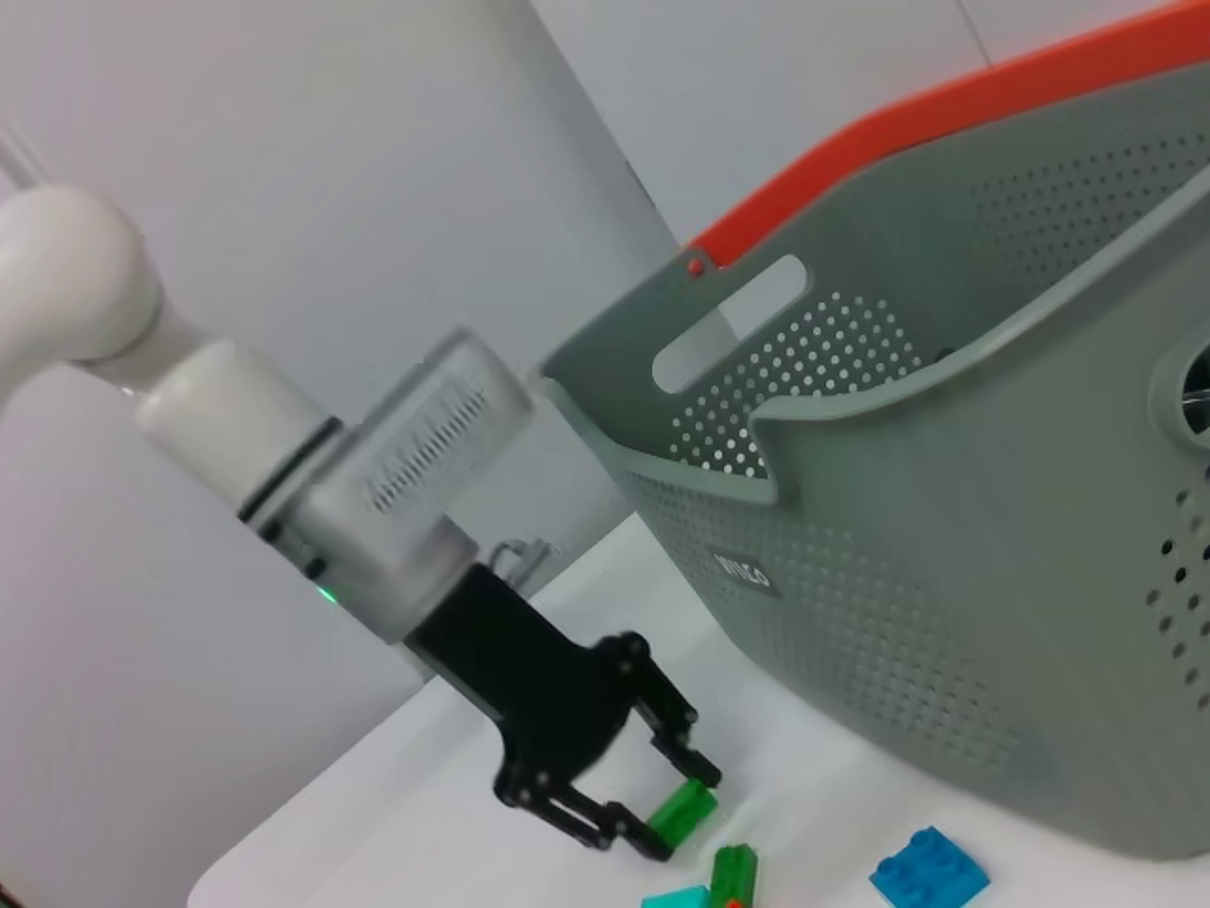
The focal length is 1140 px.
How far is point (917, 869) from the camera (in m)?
0.411
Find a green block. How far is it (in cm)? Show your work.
Position in the image: (681, 810)
Edges: (660, 837), (706, 787)
Apparent size = sqrt((706 - 660)**2 + (837 - 787)**2) = 68 px
True size ~ 3.0 cm
Distance from the camera = focal length * true size / apparent size = 1140 * 3.0 / 68 = 50.3 cm
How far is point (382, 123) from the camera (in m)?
0.818
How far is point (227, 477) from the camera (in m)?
0.442
